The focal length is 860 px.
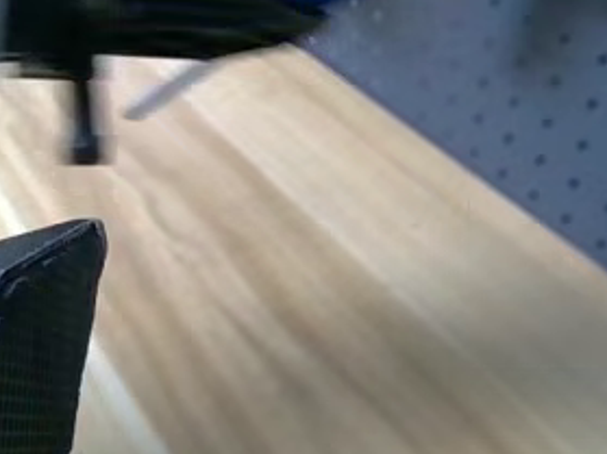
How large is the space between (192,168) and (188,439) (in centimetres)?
19.6

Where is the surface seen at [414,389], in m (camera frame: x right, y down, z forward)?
(0.049, 0.073, 0.387)

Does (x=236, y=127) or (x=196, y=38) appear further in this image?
(x=236, y=127)

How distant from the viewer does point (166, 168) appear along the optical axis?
0.523 metres

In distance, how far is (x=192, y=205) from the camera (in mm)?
493

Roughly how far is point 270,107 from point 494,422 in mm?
276

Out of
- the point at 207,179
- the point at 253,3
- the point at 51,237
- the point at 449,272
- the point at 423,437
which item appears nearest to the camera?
the point at 51,237

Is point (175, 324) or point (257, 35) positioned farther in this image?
point (175, 324)

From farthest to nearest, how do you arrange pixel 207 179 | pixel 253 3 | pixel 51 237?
pixel 207 179 > pixel 253 3 > pixel 51 237

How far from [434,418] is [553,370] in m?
0.062

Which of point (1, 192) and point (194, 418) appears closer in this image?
point (194, 418)

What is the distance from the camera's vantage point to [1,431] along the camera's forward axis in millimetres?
72

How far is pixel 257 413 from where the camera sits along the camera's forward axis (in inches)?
15.01

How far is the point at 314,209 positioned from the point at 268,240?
0.115 ft

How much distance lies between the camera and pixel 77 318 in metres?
0.094

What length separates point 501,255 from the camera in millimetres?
450

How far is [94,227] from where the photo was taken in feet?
0.335

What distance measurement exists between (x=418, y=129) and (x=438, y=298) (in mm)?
148

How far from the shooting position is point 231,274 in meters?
0.448

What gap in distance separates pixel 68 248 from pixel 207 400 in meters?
0.307

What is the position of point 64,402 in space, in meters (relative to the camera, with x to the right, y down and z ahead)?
(-0.024, 0.018, 0.088)

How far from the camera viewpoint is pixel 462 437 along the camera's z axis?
0.367m

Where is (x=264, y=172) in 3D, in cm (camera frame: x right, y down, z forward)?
(-2.4, -3.3, 51.3)
